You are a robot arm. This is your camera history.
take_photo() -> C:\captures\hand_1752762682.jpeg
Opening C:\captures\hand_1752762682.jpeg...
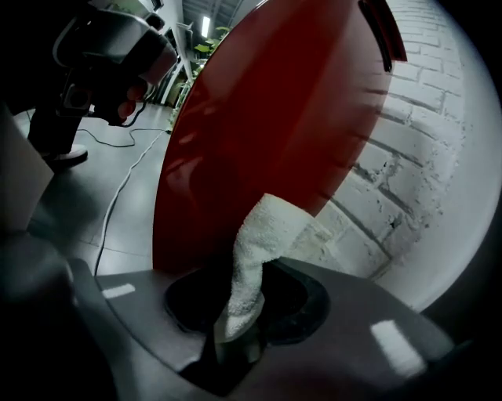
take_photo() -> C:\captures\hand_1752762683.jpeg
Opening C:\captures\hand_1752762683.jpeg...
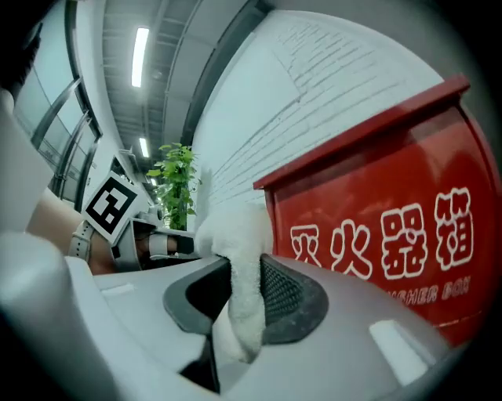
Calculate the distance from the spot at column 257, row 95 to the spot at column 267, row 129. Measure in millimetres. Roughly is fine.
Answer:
348mm
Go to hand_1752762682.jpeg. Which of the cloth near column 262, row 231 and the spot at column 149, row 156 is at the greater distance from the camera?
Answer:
the spot at column 149, row 156
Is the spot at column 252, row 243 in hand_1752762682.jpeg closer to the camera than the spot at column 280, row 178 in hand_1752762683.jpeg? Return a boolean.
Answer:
true
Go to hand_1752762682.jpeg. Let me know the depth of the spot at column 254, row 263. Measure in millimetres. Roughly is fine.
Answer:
85mm
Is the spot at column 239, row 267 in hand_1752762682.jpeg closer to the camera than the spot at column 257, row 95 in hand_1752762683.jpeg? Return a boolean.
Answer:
true
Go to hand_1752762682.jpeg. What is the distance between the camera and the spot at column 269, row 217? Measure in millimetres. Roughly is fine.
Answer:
90mm
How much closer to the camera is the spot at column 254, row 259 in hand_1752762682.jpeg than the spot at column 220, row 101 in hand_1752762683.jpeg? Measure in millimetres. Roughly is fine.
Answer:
1296mm
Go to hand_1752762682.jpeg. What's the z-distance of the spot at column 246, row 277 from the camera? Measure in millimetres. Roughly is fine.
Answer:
84mm
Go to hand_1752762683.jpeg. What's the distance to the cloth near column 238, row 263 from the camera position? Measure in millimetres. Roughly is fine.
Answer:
84mm
